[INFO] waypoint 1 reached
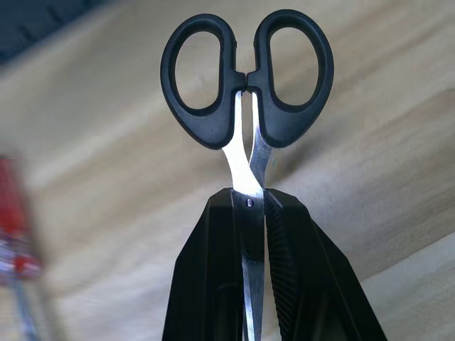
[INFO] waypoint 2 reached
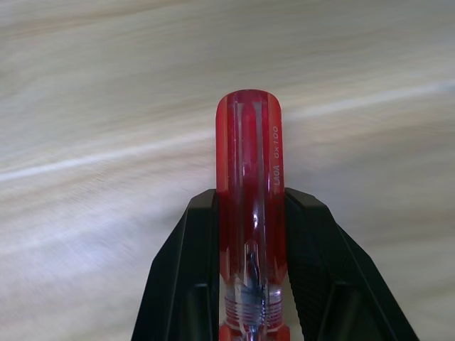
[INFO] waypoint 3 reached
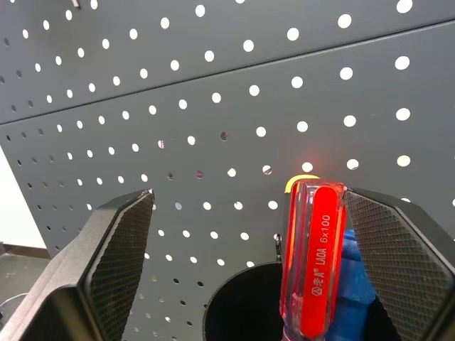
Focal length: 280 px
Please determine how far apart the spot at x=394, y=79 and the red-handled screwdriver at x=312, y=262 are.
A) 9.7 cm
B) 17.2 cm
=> A
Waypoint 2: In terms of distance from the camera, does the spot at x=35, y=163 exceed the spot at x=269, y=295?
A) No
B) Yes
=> B
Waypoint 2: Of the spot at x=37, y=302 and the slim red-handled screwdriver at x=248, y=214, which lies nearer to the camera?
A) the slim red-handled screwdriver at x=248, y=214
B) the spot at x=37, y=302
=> A
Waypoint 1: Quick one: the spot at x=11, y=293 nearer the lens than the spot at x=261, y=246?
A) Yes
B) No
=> B
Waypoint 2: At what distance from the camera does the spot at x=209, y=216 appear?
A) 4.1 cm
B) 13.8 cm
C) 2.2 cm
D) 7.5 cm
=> D
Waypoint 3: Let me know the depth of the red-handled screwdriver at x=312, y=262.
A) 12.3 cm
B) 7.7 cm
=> A
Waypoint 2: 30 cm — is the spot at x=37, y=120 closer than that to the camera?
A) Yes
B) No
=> A
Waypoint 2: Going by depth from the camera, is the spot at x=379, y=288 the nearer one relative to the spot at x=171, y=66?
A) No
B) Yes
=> B
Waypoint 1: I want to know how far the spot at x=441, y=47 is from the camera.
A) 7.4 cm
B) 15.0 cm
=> B
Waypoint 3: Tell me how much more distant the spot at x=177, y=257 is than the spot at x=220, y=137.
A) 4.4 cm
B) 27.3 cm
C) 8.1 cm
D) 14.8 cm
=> A
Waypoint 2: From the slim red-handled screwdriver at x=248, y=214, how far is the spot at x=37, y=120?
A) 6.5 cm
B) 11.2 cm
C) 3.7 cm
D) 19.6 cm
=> B
